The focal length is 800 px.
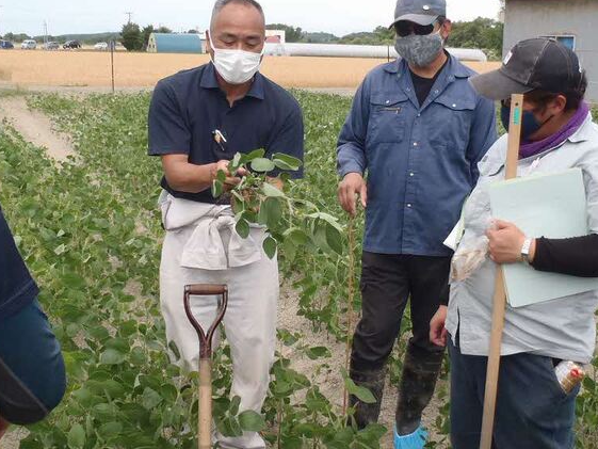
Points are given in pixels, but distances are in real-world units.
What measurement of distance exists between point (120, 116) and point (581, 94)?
53.4 ft

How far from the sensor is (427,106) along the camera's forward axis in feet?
10.8

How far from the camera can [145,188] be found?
29.3 feet

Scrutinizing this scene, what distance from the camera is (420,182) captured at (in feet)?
10.8

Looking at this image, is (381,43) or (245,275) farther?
(381,43)

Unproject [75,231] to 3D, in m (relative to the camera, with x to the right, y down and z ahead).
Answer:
(-1.49, 0.05, 5.50)

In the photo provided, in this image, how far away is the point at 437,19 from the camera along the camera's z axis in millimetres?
3350

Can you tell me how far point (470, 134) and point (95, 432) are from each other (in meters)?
1.85

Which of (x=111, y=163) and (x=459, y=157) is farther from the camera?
(x=111, y=163)

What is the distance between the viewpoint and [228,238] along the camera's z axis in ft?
9.78

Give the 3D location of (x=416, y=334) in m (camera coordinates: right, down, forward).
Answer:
(0.51, 0.48, 3.47)

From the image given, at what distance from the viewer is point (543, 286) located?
218 centimetres

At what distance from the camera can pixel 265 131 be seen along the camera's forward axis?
311 centimetres

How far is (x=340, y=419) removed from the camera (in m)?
3.17

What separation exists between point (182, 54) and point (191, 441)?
4806 centimetres

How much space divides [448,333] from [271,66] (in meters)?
39.9

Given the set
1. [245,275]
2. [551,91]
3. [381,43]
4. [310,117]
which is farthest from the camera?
[381,43]

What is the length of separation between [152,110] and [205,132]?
0.21 metres

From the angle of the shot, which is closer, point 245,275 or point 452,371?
point 452,371

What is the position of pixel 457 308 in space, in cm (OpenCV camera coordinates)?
(49, 26, 244)

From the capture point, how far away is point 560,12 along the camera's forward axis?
20.8 m

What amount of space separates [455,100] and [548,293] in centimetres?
131

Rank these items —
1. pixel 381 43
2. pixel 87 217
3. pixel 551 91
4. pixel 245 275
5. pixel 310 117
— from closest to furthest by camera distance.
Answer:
1. pixel 551 91
2. pixel 245 275
3. pixel 87 217
4. pixel 310 117
5. pixel 381 43
